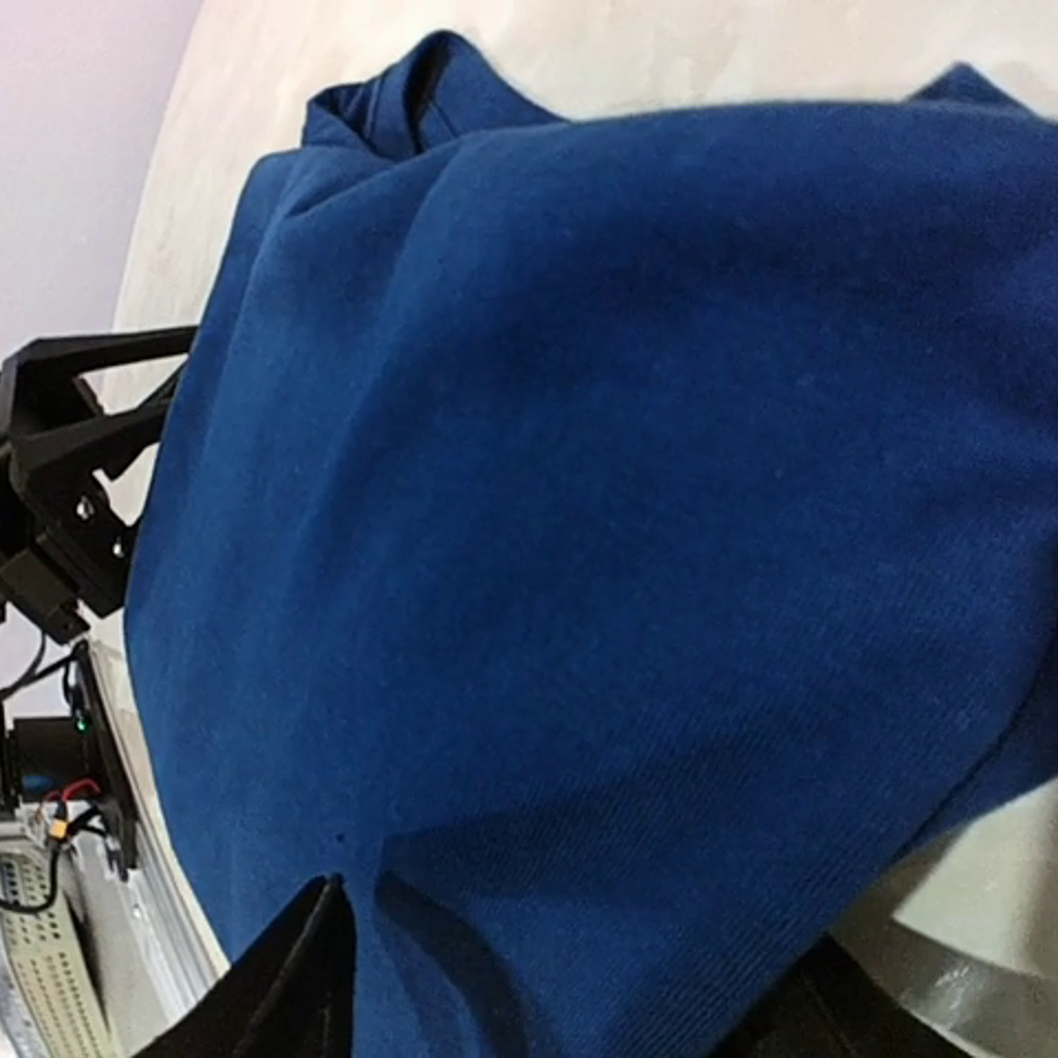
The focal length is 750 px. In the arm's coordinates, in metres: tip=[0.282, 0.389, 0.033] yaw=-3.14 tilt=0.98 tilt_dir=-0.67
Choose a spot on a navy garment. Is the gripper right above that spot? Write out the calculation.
Navy garment: pixel (682, 505)
Going straight down, the gripper lands at: (539, 913)
Error right in the image ≈ 0.023 m
Error up in the image ≈ 0.053 m
Image right, in the arm's axes = (cos(yaw), sin(yaw)) = (cos(-3.14), sin(-3.14)) = (-1.000, -0.002)
Image up, in the arm's axes = (-sin(yaw), cos(yaw)) = (0.002, -1.000)
Move = error right × image right + error up × image up = 0.023 × (-1.000, -0.002) + 0.053 × (0.002, -1.000) = (-0.023, -0.053) m
Goal = tip + move = (0.282, 0.389) + (-0.023, -0.053) = (0.259, 0.336) m
Distance to move = √((-0.023)² + (-0.053)²) = 0.058 m
Lined up (within 0.02 m)? 0.058 ≥ 0.02, so no
